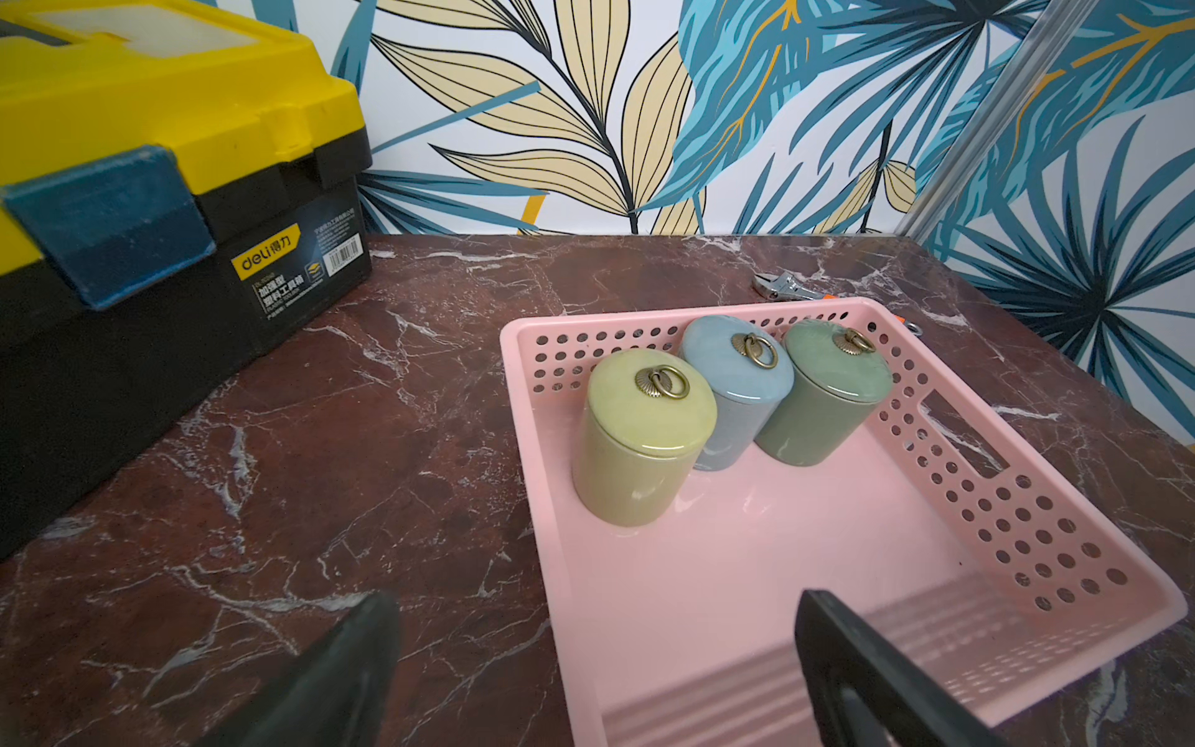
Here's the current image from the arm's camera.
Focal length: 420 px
the yellow-green canister at pixel (649, 416) width, estimated: 7.0 cm
the yellow-green canister at pixel (649, 416) depth (from camera): 23.3 cm
length of the yellow-green canister at pixel (649, 416): 11.1 cm
